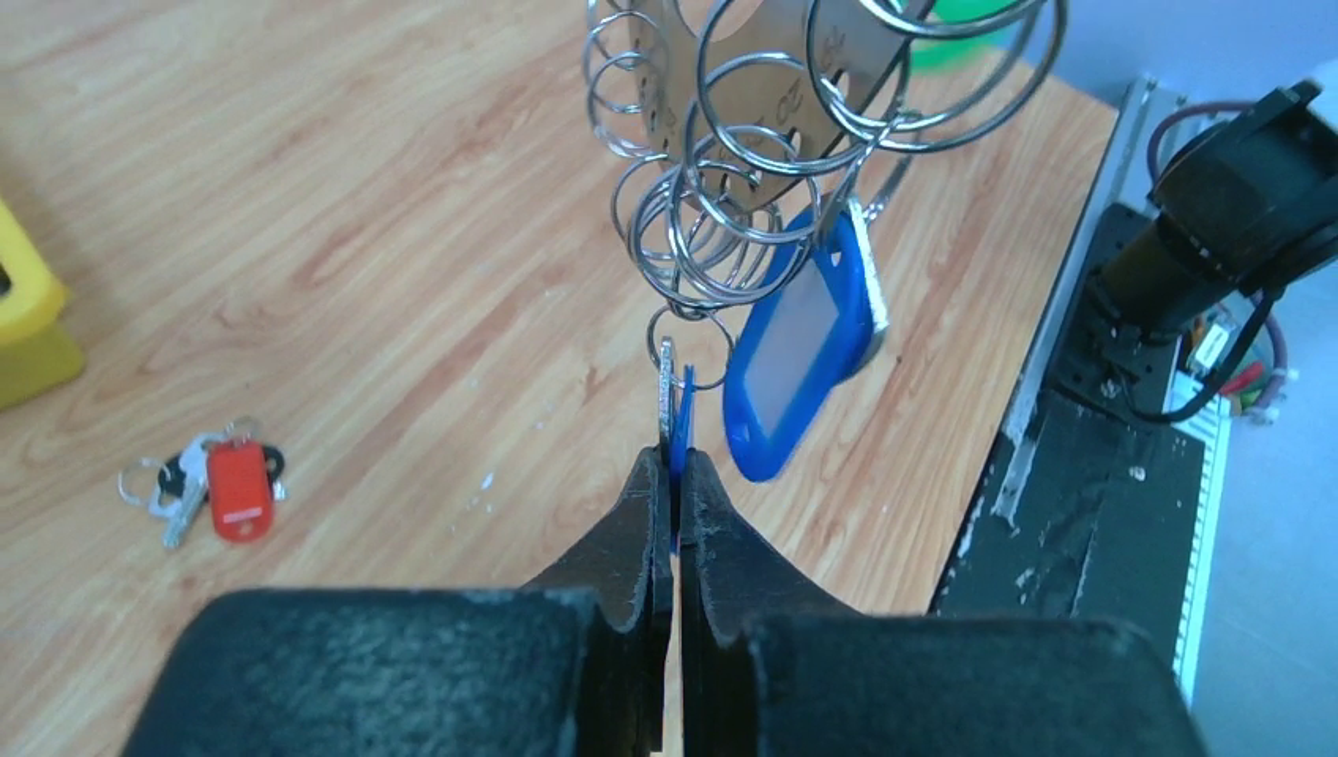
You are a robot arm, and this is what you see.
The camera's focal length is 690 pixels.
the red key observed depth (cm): 29
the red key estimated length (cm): 5
